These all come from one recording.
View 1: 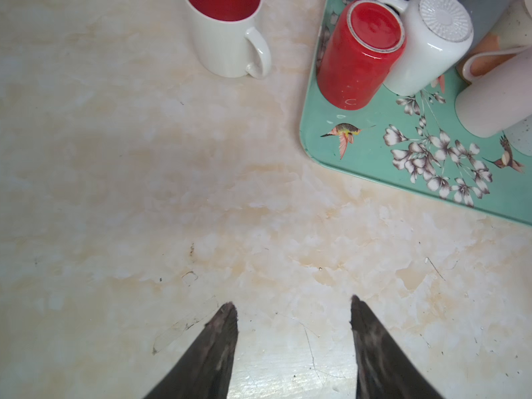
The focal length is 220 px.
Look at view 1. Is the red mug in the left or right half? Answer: Right.
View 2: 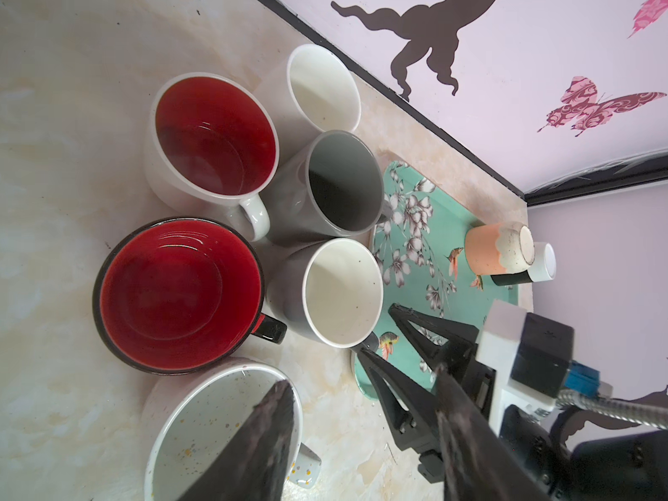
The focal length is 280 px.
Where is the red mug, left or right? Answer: Left.
